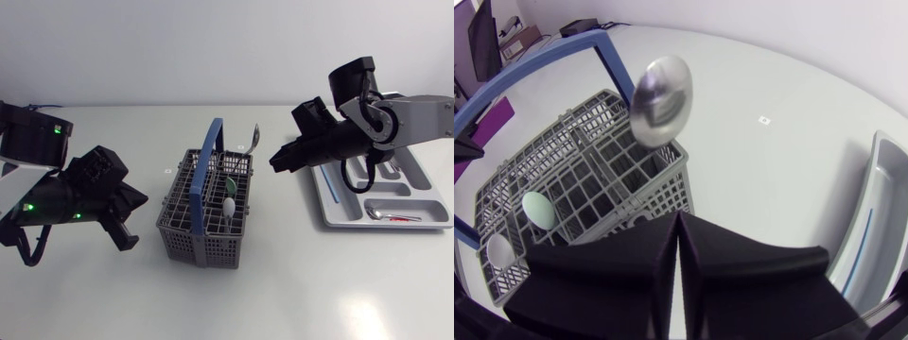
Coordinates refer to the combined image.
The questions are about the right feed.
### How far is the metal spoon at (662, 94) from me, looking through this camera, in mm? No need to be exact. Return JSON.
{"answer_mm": 93}

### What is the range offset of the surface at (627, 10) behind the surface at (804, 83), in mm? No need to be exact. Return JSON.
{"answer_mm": 292}

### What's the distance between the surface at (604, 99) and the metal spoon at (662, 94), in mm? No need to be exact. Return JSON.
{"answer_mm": 150}

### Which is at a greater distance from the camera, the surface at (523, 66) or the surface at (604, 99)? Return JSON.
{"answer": "surface at (604, 99)"}

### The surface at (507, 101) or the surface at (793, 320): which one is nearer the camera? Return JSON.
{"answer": "surface at (793, 320)"}

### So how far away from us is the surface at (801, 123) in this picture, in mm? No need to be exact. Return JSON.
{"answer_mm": 313}

